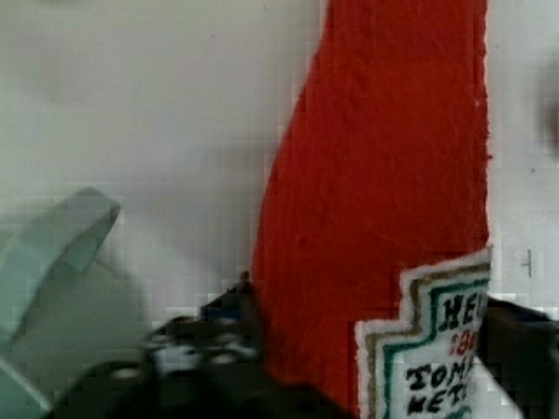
How far is the ketchup at (388,175) from me, looking through this camera? A rough figure will do. -> 16 centimeters
Is the surface at (531,364) nearer to the point the photo was taken from than the surface at (455,114)? Write 1 for yes and 0 for no. -> 1
What's the distance to the surface at (456,44) from the camera position? A rough figure will do. -> 16 centimeters
Is the surface at (379,163) nearer than 20 centimeters to the camera or not? Write 1 for yes and 0 for no. -> 1
Report the point-to-point distance between the surface at (432,362) and the surface at (379,163). A rough figure will do. -> 6 centimeters
